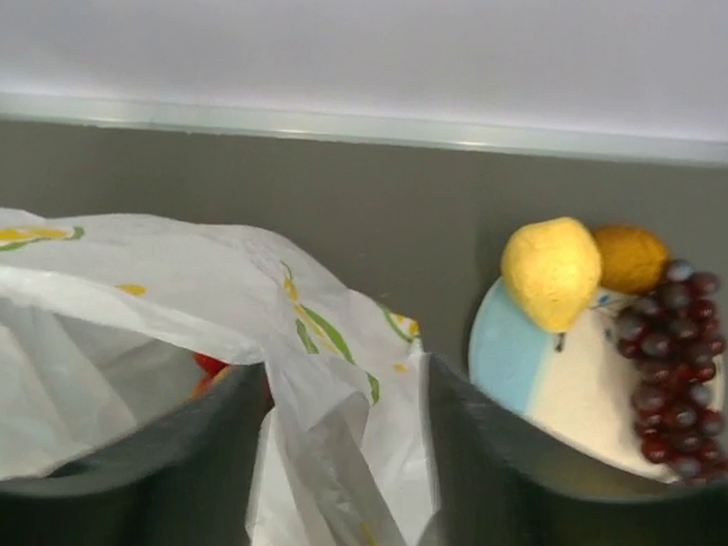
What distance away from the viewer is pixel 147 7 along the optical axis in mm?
403

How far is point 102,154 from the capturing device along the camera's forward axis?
494 millimetres

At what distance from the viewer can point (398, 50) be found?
1.431 ft

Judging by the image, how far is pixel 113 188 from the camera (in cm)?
48.4

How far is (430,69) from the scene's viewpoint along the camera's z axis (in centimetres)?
45.7

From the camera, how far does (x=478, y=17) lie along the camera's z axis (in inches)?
15.68

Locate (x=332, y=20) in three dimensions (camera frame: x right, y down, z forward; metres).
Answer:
(-0.024, -0.188, 0.407)

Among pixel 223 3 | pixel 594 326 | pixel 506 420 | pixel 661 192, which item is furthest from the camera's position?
pixel 661 192

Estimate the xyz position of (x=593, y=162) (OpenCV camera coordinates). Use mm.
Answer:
(215, -104, 512)

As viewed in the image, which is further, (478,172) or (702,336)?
(478,172)

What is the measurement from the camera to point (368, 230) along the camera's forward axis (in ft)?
1.579

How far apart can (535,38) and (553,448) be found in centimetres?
40.3

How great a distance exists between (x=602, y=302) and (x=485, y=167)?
0.158m

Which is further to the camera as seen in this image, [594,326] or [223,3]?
[594,326]

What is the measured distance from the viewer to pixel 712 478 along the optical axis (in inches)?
15.61

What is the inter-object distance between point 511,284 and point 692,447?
0.175 m

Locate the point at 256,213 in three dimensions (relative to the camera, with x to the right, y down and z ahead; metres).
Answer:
(-0.096, -0.052, 0.482)

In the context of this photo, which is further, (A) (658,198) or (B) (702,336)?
(A) (658,198)

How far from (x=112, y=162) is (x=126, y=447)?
1.540 ft

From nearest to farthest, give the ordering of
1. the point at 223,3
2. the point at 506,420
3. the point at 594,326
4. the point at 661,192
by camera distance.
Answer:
1. the point at 506,420
2. the point at 223,3
3. the point at 594,326
4. the point at 661,192

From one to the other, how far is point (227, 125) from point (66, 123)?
0.489ft

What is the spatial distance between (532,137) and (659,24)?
146 mm

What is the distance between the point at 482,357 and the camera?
444 mm
